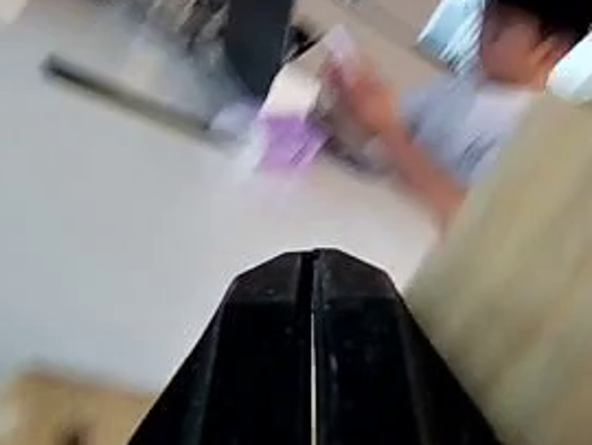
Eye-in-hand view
[INFO] pixel (362, 275) depth (from camera) (cm): 8.6
[INFO] pixel (347, 332) z-depth (cm): 7.1
[INFO] estimated depth of pixel (531, 233) (cm): 8.6
[INFO] distance camera to pixel (529, 231) (cm): 8.7
[INFO] viewer distance to pixel (529, 424) (cm): 7.7
